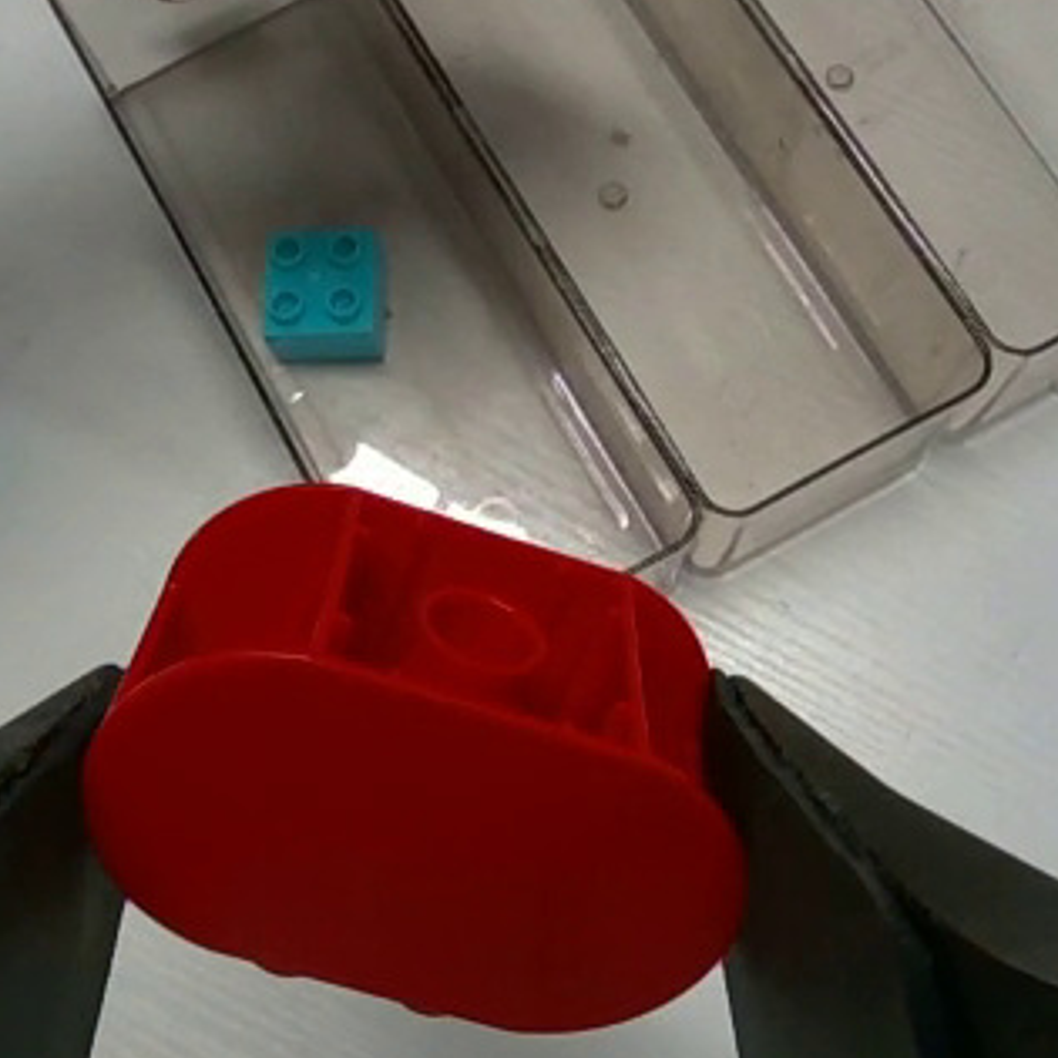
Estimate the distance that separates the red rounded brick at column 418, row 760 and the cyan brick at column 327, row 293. Roughly 26.6 centimetres.
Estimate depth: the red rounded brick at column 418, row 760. Roughly 11.7 centimetres.
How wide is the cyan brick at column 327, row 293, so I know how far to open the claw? Roughly 3.4 centimetres.
